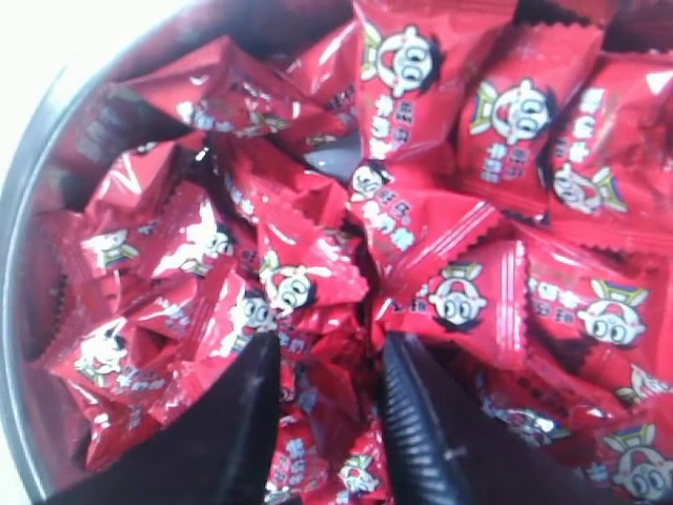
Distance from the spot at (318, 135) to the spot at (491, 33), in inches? Approx. 2 inches
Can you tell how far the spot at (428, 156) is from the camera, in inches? Approx. 4 inches
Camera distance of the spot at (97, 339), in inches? Approx. 6 inches
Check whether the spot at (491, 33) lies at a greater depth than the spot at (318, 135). Nope
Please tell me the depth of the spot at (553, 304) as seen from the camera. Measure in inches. Approx. 5 inches
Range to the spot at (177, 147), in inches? Approx. 5 inches
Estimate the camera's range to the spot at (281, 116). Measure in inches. Approx. 4 inches
